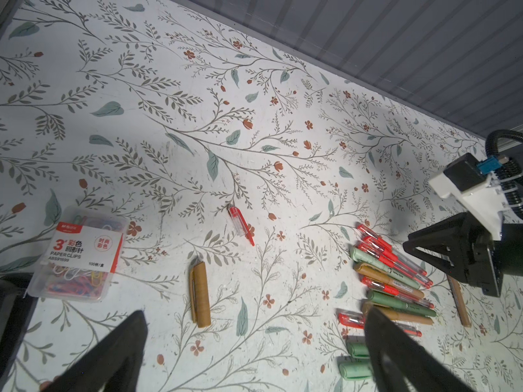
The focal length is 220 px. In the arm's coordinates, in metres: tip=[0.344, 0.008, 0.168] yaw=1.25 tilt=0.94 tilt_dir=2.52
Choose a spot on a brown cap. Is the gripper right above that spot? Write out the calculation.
Brown cap: at (201, 295)
Going straight down, the gripper lands at: (198, 307)
Gap right in the image ≈ 0.002 m
Gap up in the image ≈ 0.010 m
Image right, in the arm's axes = (cos(yaw), sin(yaw)) = (cos(1.25), sin(1.25)) = (0.315, 0.949)
Image up, in the arm's axes = (-sin(yaw), cos(yaw)) = (-0.949, 0.315)
Move = gap right × image right + gap up × image up = 0.002 × (0.315, 0.949) + 0.010 × (-0.949, 0.315) = (-0.009, 0.005) m
Goal = tip + move = (0.344, 0.008) + (-0.009, 0.005) = (0.335, 0.013) m
Distance to move = √((-0.009)² + 0.005²) = 0.010 m
Lined up (within 0.02 m)? 0.010 < 0.02, so yes
